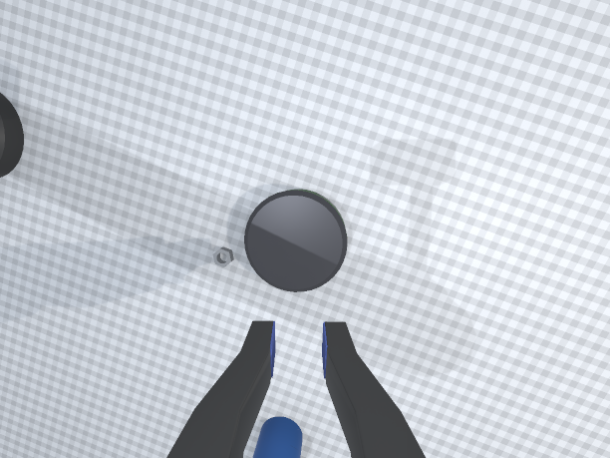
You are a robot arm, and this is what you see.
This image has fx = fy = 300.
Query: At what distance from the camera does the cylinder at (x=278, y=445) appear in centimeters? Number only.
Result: 27.3
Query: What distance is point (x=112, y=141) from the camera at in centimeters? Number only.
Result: 27.7
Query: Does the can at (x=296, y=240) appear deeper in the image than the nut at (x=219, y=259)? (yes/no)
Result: No.
